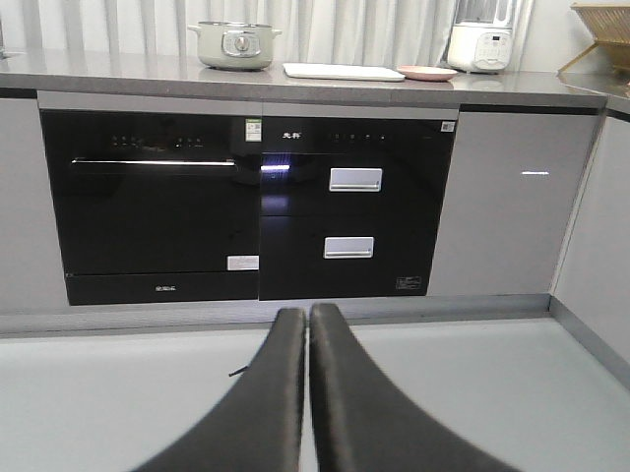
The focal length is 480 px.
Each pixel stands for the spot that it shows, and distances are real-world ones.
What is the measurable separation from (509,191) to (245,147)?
2.846 feet

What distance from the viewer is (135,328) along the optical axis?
1617mm

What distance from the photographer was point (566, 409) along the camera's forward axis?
4.543ft

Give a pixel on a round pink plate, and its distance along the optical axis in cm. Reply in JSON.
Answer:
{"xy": [428, 73], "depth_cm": 155.5}

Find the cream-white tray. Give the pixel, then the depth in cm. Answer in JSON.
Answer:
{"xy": [344, 71], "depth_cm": 165.2}

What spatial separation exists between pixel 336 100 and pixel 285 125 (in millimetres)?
161

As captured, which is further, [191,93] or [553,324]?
[553,324]

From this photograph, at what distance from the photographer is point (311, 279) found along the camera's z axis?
1632mm

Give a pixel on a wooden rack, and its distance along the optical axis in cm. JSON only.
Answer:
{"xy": [602, 33], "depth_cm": 193.3}

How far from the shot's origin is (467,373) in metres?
1.52

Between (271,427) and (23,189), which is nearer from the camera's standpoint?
(271,427)

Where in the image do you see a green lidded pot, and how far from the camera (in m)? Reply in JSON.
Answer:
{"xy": [234, 44], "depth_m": 1.491}

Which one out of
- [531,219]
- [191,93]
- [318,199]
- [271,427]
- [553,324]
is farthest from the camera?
[553,324]

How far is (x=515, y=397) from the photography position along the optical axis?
1.42m

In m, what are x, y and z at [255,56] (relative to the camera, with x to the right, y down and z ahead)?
(-0.154, -0.496, 1.529)

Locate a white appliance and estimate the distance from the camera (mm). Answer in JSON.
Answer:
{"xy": [479, 46], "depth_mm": 1809}

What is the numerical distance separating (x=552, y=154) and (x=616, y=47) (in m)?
0.76

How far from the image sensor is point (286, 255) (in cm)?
158.6

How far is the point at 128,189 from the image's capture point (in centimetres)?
141.6

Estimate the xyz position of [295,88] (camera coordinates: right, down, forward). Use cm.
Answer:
(-2.4, -35.2, 136.2)

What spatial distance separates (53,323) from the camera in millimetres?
1567

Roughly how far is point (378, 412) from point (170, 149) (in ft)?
4.54
